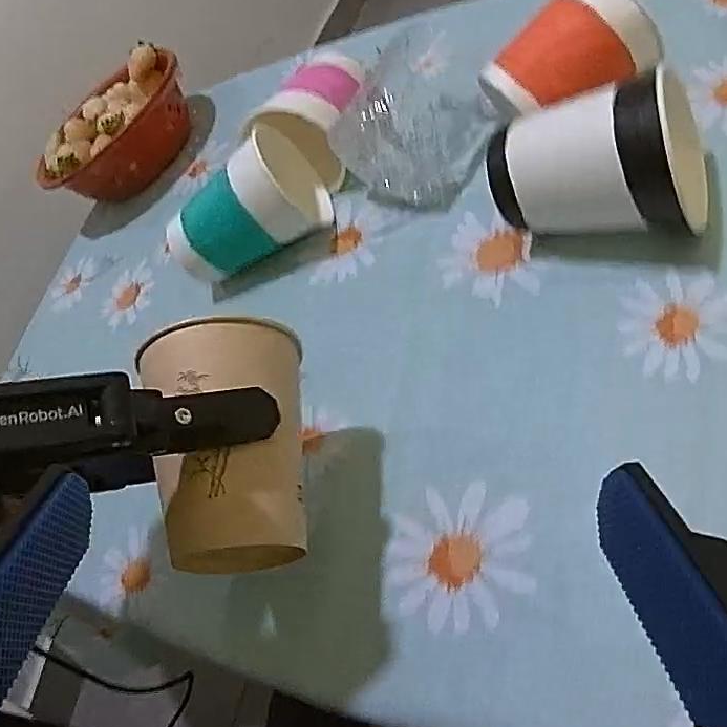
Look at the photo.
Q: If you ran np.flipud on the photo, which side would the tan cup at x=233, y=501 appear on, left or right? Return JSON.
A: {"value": "left"}
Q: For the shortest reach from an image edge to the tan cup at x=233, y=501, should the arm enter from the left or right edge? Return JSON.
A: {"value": "left"}
